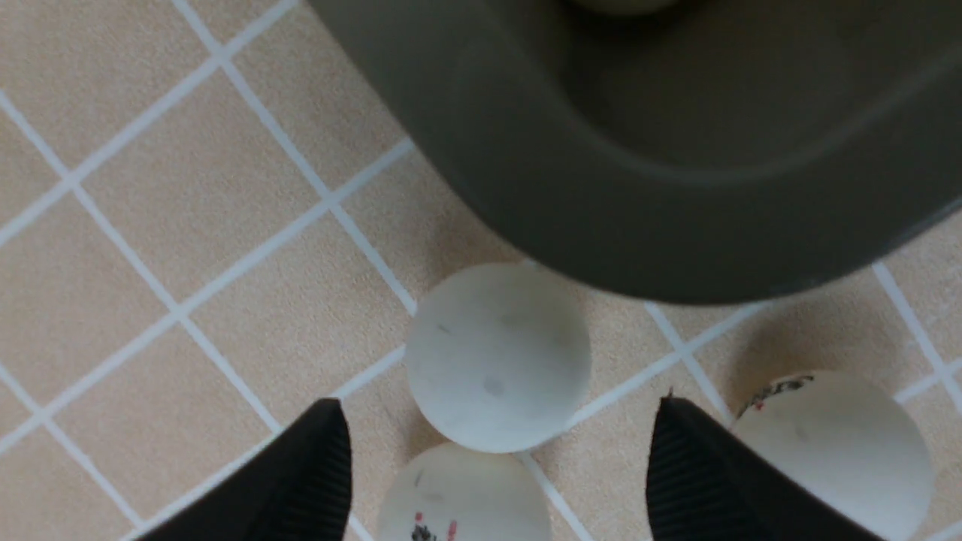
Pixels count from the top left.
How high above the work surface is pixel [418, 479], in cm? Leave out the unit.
2.4
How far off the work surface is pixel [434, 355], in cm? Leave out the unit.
3.2
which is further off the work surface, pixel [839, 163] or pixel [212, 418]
pixel [839, 163]
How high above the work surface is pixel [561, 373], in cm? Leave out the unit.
3.2
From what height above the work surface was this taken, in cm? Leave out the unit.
15.7
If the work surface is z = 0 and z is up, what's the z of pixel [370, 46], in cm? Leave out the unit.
8.9
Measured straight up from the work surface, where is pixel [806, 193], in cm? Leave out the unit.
8.7
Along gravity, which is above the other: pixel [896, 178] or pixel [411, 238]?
pixel [896, 178]
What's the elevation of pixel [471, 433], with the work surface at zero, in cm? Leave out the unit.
3.3
